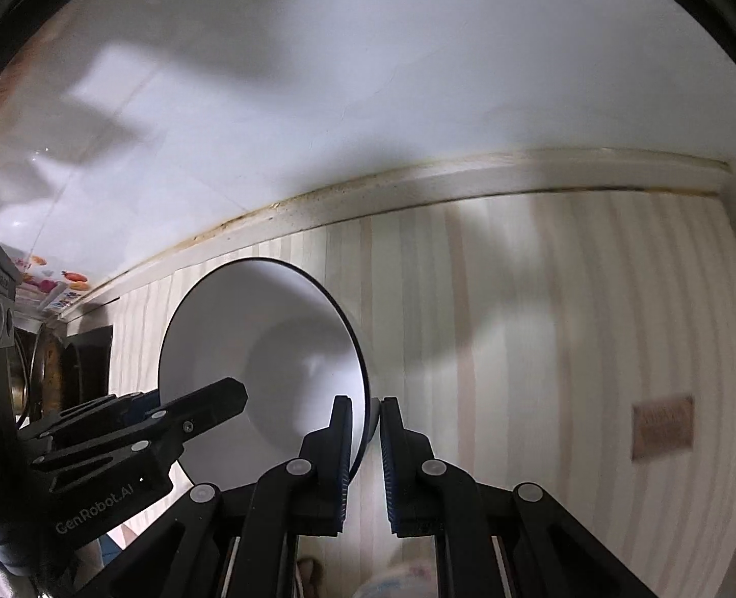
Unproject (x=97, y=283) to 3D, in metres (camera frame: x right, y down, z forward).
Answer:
(-0.521, -0.042, 0.452)

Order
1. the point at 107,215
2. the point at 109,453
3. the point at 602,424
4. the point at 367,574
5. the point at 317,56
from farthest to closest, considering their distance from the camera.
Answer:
1. the point at 107,215
2. the point at 367,574
3. the point at 602,424
4. the point at 317,56
5. the point at 109,453

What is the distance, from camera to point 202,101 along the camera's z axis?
0.17 meters

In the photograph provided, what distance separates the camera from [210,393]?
0.14 metres

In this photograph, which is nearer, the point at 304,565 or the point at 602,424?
the point at 602,424

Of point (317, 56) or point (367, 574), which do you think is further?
point (367, 574)

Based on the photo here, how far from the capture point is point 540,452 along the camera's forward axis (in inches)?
7.66

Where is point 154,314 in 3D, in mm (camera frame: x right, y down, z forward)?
(-328, 18, 412)

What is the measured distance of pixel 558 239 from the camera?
0.23m

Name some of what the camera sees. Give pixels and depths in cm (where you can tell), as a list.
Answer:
- brown tag (664, 429)
- pale dish (392, 597)
- bowl (264, 347): 18.8 cm

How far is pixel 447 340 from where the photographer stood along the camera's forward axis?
0.25m

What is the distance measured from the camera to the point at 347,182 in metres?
0.28

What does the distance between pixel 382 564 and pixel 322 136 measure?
36.0cm

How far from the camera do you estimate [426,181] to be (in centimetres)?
26.4

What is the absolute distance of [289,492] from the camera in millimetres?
64

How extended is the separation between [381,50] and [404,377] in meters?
0.24

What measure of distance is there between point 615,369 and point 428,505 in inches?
8.56

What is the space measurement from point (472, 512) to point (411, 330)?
8.16 inches
